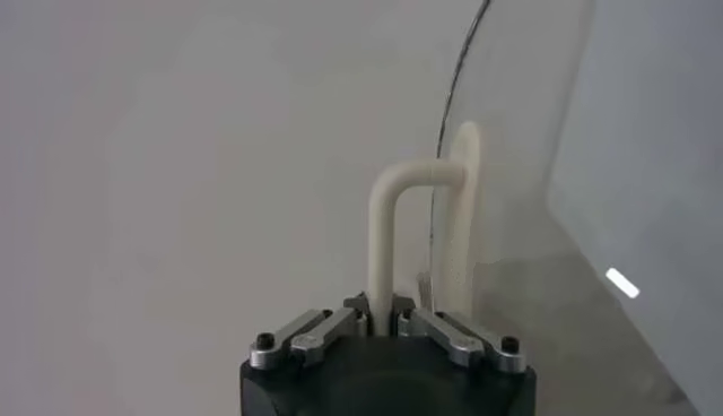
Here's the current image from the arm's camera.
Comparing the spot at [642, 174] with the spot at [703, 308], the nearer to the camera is the spot at [703, 308].
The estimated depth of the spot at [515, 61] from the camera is 466 millimeters.
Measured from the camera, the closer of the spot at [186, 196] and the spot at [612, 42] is the spot at [612, 42].
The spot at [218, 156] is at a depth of 568 millimeters.
